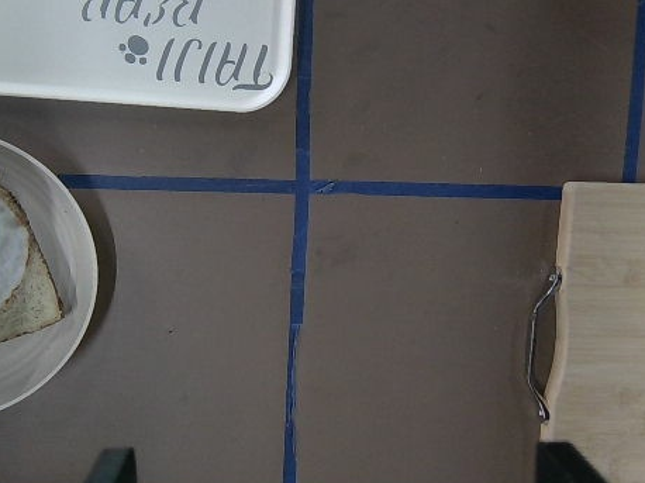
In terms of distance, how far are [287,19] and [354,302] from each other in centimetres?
20.5

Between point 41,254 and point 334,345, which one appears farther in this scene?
point 334,345

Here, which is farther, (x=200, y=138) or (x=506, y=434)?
(x=506, y=434)

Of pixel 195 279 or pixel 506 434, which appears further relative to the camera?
pixel 506 434

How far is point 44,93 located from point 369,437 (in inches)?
13.42

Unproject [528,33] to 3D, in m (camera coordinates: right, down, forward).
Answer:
(0.143, -0.145, 0.462)

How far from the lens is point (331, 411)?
49.5 cm

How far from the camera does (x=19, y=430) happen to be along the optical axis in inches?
18.80

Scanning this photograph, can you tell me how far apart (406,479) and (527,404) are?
10.7 centimetres

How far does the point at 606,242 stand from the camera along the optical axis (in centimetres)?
47.4

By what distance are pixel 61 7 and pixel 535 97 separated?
1.098 feet

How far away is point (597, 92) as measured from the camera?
47.2 centimetres

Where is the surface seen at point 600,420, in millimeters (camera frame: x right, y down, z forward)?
(203, 131, 495)

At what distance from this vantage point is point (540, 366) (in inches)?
19.72

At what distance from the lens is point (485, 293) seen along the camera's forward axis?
48.9 centimetres

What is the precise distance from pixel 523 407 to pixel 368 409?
0.382 feet

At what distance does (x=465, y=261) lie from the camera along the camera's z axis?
0.484 meters

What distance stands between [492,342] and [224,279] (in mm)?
203

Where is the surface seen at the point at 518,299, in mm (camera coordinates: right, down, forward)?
(144, 42, 491)

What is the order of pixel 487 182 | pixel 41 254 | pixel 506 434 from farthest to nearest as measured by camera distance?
1. pixel 506 434
2. pixel 487 182
3. pixel 41 254

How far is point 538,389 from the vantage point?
502mm

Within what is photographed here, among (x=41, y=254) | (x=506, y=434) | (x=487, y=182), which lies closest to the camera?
(x=41, y=254)

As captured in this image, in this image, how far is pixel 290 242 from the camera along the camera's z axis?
47.2cm
